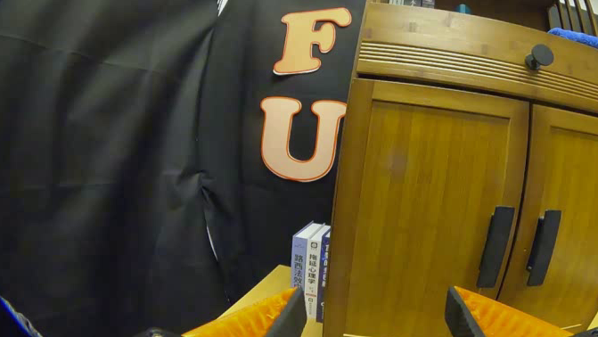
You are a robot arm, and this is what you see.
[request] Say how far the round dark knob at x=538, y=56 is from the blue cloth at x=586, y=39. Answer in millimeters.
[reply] It comes to 217 mm.
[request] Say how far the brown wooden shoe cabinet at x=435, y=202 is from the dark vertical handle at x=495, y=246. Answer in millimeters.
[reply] It comes to 111 mm.
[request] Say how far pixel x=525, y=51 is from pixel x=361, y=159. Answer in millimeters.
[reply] It comes to 326 mm.
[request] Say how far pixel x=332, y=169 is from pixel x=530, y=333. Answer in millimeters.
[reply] It comes to 865 mm.
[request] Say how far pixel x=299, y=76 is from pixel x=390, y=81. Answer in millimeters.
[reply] It comes to 627 mm.
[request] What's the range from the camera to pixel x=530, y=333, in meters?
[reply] The camera is 0.066 m from pixel x=530, y=333.
